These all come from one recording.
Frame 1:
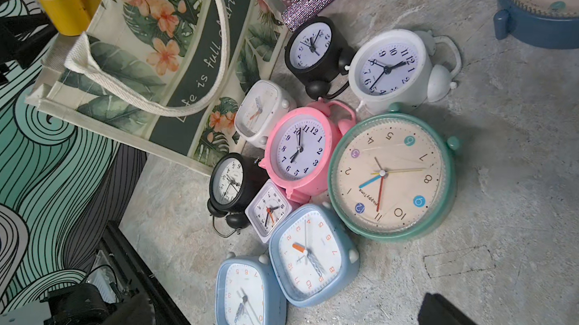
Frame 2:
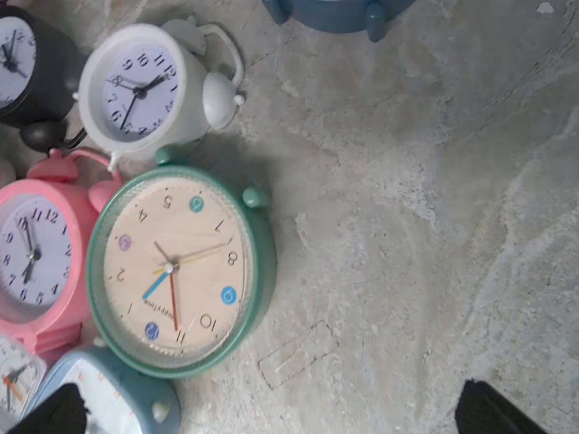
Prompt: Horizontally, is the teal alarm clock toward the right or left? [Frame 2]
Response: left

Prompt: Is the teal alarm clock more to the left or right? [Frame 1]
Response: right

